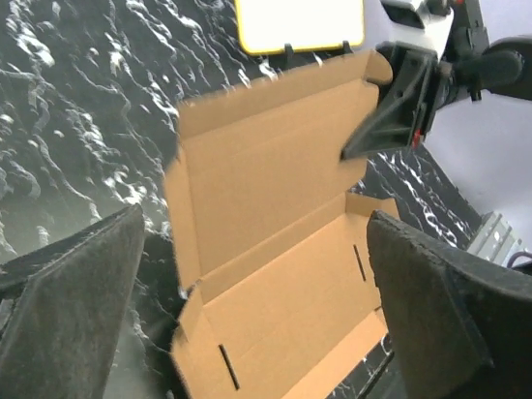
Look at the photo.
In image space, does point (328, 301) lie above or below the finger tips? below
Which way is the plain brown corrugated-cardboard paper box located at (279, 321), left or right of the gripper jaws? right
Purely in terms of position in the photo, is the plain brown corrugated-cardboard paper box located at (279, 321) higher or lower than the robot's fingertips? lower
